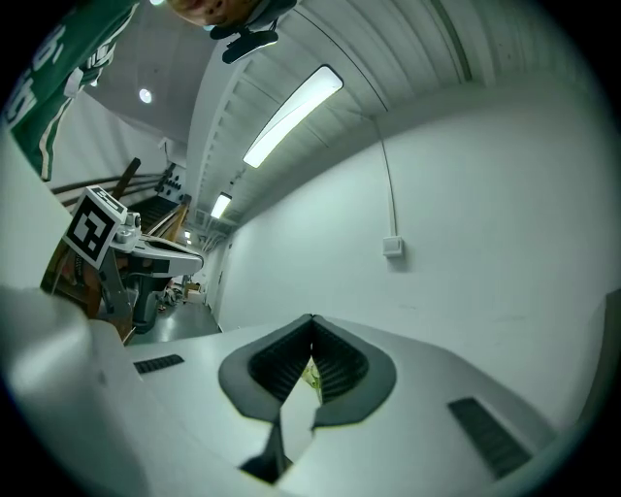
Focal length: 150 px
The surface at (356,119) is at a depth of 1.1 meters.
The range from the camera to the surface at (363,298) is 0.7 meters.
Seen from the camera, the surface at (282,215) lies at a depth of 1.6 meters.
